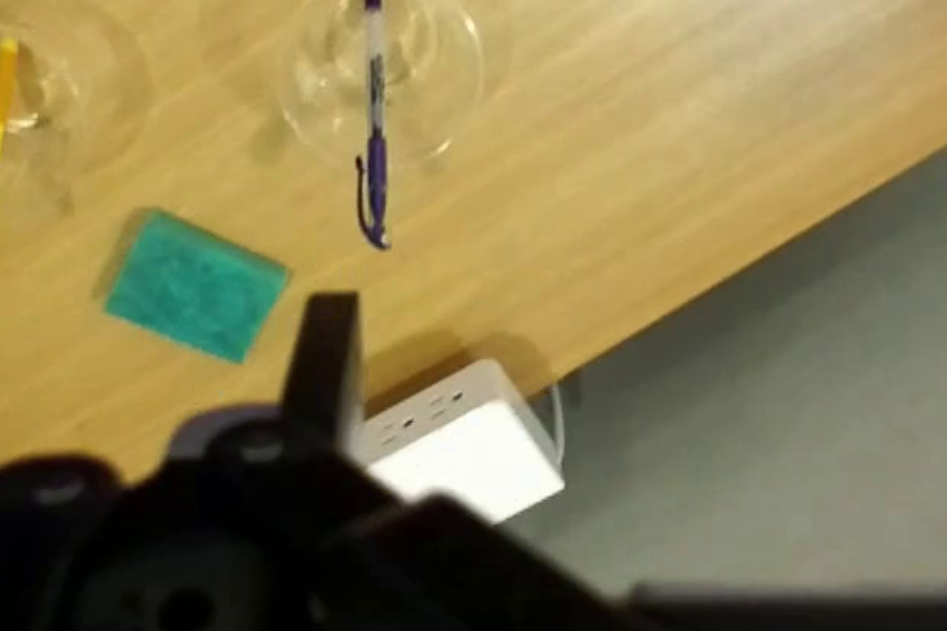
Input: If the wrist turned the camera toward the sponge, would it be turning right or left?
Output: left
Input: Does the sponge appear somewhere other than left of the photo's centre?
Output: no
